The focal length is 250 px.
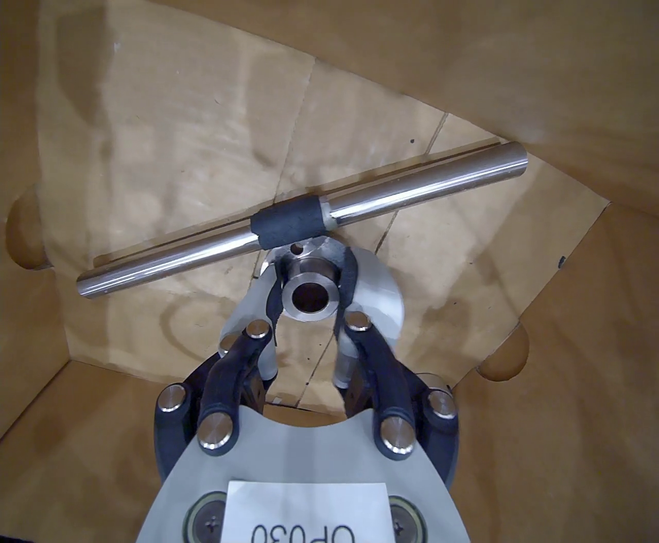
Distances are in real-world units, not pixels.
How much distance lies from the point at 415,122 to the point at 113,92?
46.4 centimetres

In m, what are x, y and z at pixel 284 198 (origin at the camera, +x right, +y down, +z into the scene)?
(-0.057, -0.108, 0.425)

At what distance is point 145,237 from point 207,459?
0.448 metres

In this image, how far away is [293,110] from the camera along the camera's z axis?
36.4 centimetres

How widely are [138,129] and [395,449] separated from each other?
1.695 ft

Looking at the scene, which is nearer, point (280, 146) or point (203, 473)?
point (203, 473)

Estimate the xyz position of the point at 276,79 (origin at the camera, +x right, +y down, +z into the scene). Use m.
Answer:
(-0.058, -0.262, 0.345)

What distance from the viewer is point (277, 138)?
383mm

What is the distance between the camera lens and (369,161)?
0.399m

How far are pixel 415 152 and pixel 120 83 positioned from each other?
46.5cm

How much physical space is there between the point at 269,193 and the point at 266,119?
0.370ft

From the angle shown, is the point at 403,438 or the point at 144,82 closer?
the point at 403,438

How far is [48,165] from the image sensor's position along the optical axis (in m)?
0.399

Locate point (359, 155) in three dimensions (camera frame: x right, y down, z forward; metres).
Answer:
(0.068, -0.172, 0.395)

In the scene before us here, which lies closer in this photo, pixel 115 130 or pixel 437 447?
pixel 437 447

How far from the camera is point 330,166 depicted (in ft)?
1.323

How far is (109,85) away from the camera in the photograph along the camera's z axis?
345 millimetres

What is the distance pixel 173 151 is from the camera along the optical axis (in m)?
0.392

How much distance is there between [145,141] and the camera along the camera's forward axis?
15.12 inches

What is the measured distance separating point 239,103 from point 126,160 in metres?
0.215

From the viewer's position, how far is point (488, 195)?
413mm
